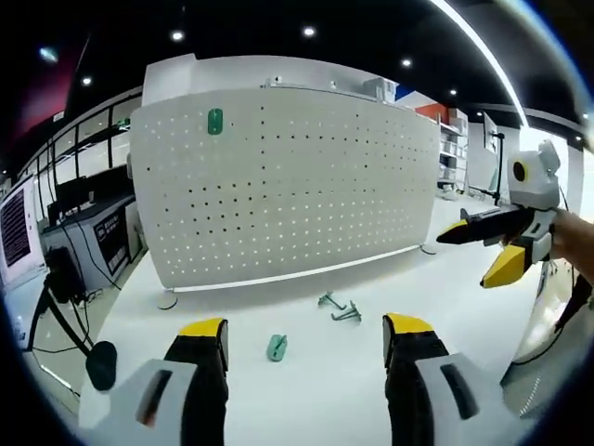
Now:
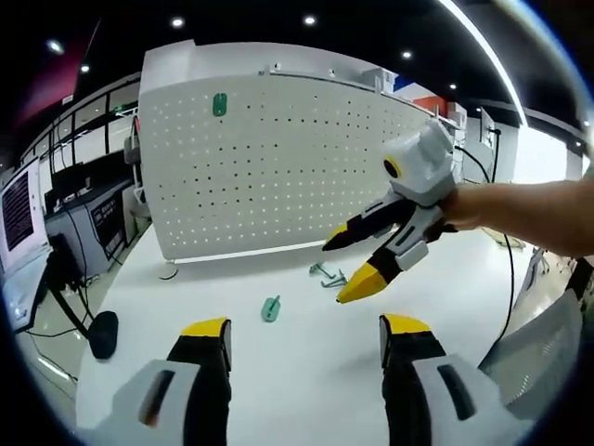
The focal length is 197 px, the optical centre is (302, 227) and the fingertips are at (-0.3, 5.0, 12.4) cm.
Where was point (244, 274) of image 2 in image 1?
[248, 306]
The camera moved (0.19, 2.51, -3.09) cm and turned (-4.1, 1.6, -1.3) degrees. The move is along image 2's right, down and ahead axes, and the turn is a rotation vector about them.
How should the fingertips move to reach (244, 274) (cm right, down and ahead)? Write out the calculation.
Same point in image 1: (248, 306)
Lens distortion: too large to triangulate
Estimated depth ≈ 36.6 cm
Right of the camera ≈ -11.3 cm
Down from the camera ≈ 9.2 cm
Offset = (right, down, depth) - fingertips = (-11.3, 9.2, 36.6) - (-0.3, 5.0, 12.4) = (-11.0, 4.2, 24.2) cm
Between the fingers? no
